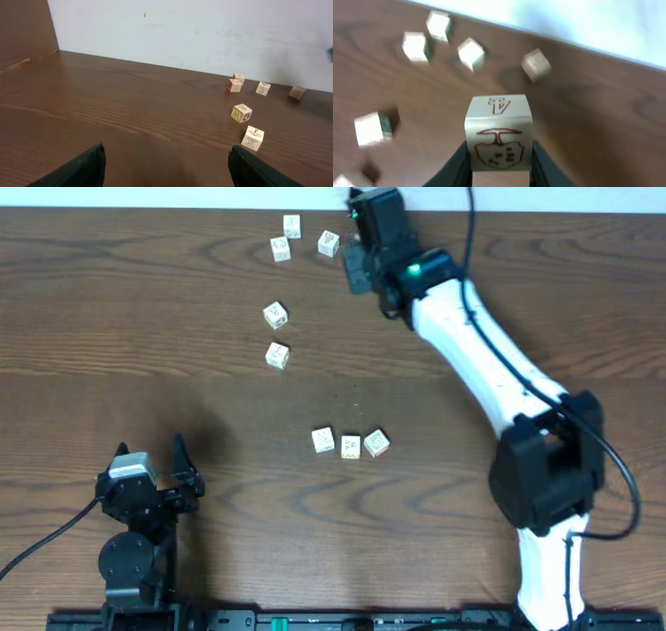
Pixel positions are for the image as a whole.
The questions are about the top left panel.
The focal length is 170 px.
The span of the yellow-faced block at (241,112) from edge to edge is 4.5 centimetres.
